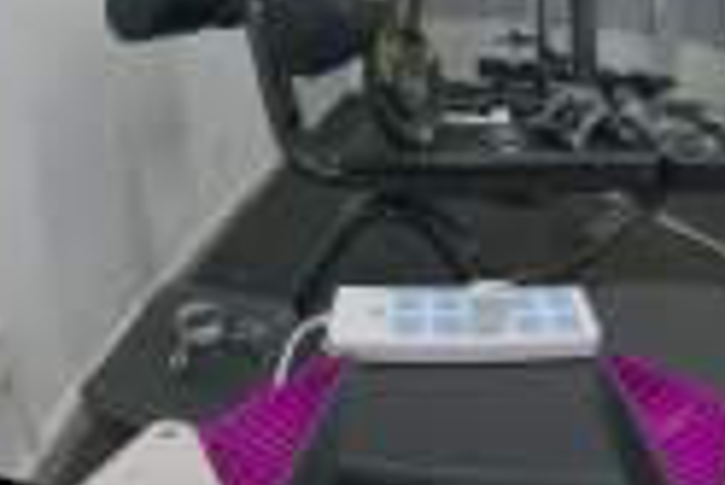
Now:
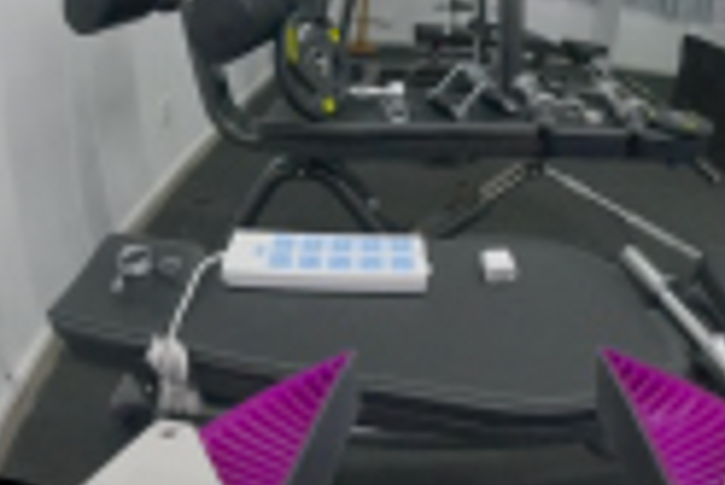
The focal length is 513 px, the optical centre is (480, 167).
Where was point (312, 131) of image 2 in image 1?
[407, 163]
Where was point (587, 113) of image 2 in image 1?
[705, 142]
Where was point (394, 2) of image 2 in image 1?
[448, 38]
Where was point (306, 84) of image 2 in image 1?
[401, 109]
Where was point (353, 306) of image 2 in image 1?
[513, 381]
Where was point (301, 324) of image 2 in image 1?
[450, 410]
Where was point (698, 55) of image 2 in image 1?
out of view
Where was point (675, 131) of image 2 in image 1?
out of view
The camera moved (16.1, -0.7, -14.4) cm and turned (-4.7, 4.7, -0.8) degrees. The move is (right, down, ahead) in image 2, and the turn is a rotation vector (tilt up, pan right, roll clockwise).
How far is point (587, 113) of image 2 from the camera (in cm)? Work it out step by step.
Match in image 1: (705, 142)
Lens distortion: too large to triangulate
Depth by eye ≈ 132.9 cm
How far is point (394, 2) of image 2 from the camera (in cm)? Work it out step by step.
Match in image 1: (448, 38)
Lens distortion: too large to triangulate
Depth by eye ≈ 459.8 cm
